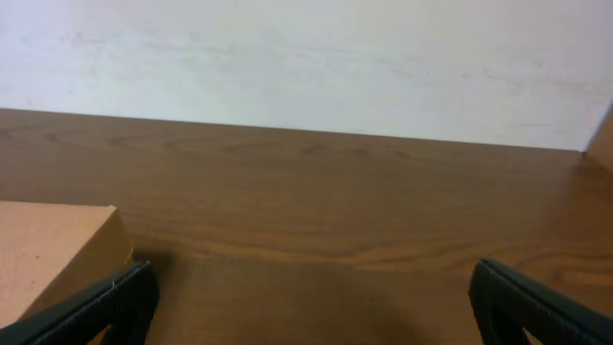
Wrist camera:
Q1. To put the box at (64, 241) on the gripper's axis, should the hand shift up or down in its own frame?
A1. down

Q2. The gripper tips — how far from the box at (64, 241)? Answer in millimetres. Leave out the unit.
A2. 173

